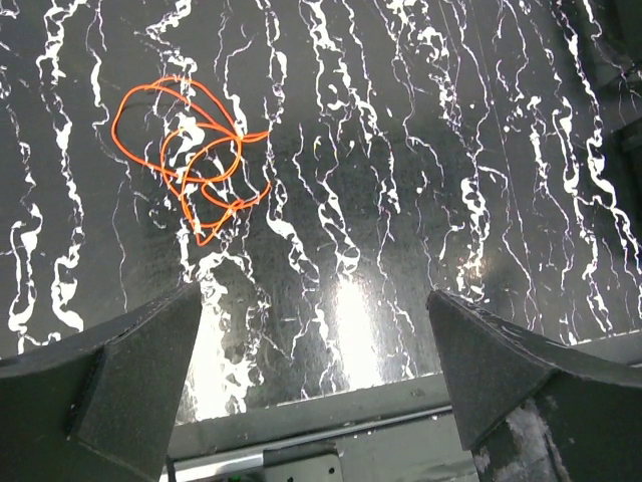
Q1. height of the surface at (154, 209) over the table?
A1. 0.0 centimetres

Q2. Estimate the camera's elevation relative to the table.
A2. 40.5 centimetres

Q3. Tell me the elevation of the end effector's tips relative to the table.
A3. 25.5 centimetres

